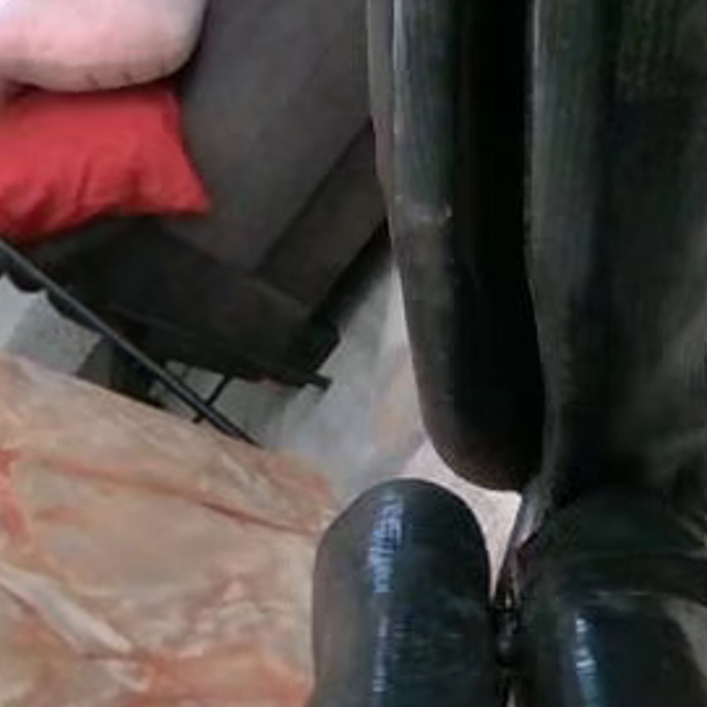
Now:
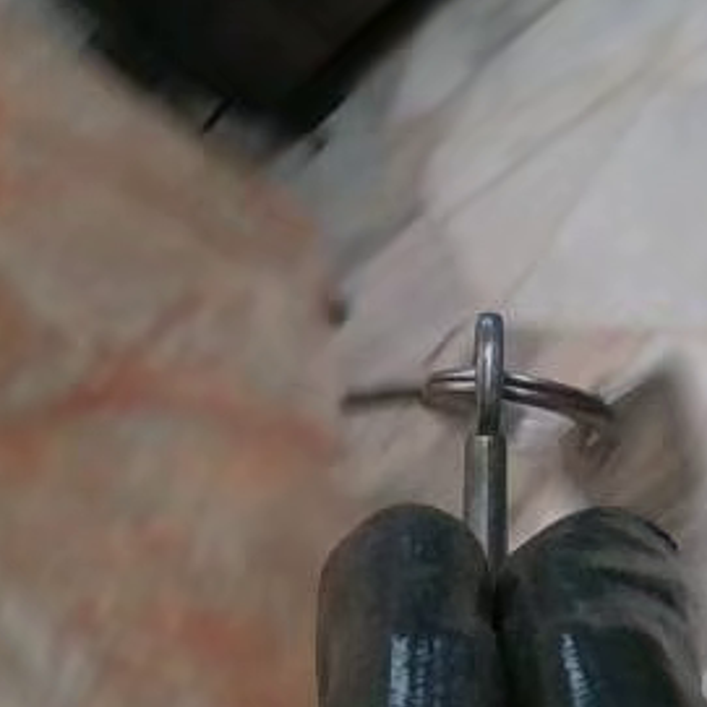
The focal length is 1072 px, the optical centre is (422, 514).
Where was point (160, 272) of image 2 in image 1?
[186, 565]
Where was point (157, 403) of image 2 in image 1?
[201, 696]
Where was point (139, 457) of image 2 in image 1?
out of view
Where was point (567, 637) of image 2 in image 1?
on the gripper
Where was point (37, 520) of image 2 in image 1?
out of view
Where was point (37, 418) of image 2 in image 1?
out of view
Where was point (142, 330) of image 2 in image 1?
[176, 626]
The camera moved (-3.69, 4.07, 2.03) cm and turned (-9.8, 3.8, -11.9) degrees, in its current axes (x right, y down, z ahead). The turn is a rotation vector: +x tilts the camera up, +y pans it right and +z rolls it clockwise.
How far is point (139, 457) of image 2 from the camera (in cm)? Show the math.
Match in image 1: out of view, so can't triangulate
Depth by eye ≈ 76.4 cm
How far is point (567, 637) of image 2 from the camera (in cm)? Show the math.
Match in image 1: it moves with the camera, so can't triangulate
Depth by eye ≈ 7.1 cm
